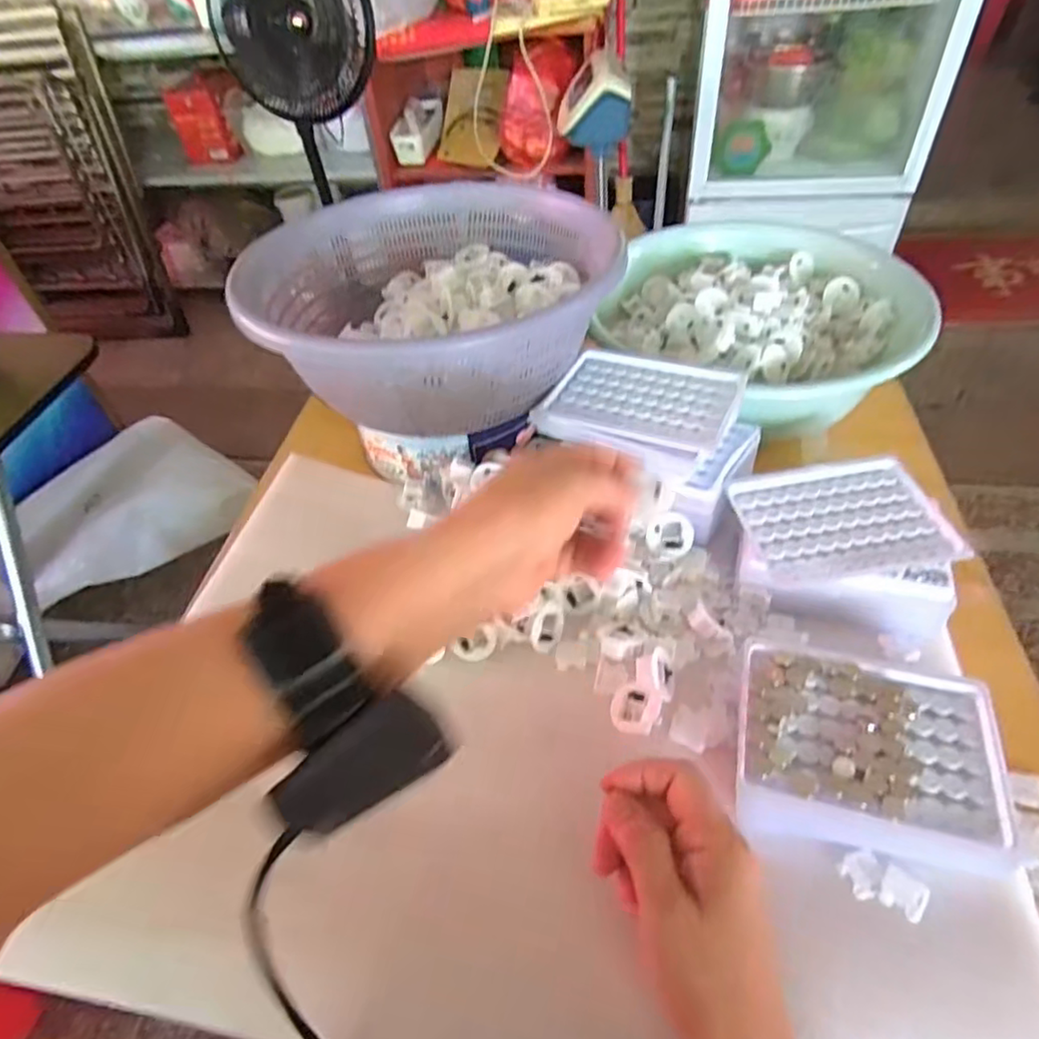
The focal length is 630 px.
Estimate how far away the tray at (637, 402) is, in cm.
46.4
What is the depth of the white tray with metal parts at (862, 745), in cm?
34.7
